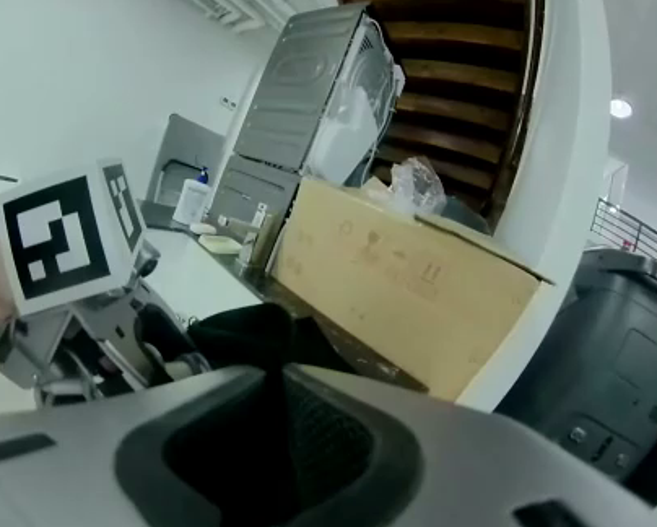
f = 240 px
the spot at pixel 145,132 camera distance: 157.1 centimeters.
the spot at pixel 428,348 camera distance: 44.2 centimeters.
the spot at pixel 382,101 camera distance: 111.7 centimeters.
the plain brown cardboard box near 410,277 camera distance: 44.3 centimeters.
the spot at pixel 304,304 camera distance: 55.9 centimeters.
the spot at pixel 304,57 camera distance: 88.3 centimeters.
